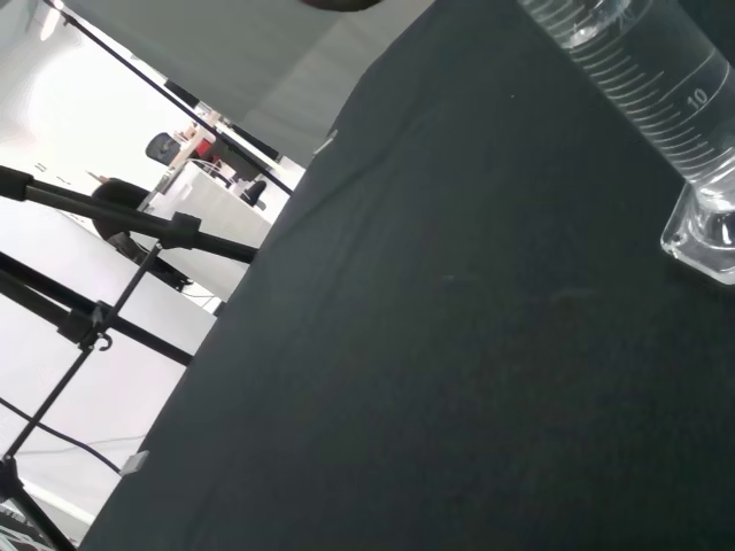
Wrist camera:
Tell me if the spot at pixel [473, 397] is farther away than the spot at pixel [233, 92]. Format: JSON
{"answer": false}
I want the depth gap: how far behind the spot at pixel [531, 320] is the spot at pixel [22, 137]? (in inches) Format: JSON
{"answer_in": 260.1}
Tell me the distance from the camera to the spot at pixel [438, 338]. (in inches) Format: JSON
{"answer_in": 11.9}
